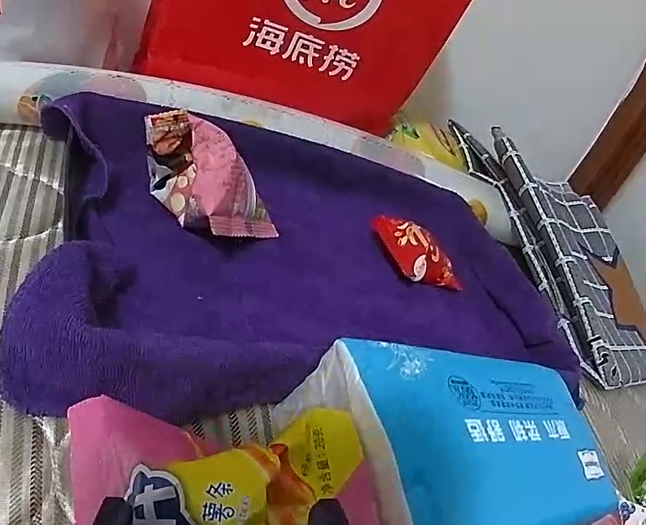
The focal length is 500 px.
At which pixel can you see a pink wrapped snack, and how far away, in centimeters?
[208, 180], 24.5 centimeters

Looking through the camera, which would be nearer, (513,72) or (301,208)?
(301,208)

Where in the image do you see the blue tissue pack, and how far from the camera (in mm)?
[465,453], 159 mm

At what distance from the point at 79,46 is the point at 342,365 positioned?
29.8 centimetres

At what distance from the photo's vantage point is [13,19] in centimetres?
25.7

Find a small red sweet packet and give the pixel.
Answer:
(416, 249)

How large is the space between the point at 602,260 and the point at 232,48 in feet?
1.689

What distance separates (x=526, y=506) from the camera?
0.159 metres

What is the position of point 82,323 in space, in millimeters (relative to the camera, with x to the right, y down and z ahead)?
(-77, 18, 148)

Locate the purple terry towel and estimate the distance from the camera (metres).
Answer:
(278, 315), 0.252 metres

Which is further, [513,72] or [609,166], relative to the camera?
[609,166]

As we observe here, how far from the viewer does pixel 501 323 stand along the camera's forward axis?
36.3cm

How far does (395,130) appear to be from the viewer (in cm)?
48.4

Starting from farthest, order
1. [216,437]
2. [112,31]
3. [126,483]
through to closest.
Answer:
[112,31] → [216,437] → [126,483]

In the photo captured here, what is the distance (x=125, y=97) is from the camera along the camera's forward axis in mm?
296

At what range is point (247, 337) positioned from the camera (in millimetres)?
229

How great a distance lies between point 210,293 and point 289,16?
24.9 cm

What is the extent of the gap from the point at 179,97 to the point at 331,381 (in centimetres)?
23.3

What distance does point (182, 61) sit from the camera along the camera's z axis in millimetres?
366

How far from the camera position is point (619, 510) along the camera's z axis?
20.9 cm

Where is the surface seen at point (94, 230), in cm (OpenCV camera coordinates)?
(-10.8, -1.9, 22.3)
